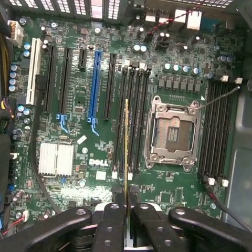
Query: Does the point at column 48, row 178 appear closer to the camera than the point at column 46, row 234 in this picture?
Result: No
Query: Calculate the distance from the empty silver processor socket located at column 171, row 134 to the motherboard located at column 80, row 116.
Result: Approx. 0.131 metres
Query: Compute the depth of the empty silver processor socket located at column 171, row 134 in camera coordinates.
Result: Approx. 0.296 metres
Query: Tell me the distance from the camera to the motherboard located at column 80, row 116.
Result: Approx. 0.283 metres
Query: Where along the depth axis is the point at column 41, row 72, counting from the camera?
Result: Approx. 0.275 metres
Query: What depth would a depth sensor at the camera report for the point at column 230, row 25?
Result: Approx. 0.279 metres
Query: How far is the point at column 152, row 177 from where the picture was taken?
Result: Approx. 0.298 metres
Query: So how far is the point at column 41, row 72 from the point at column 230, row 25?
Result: Approx. 0.259 metres
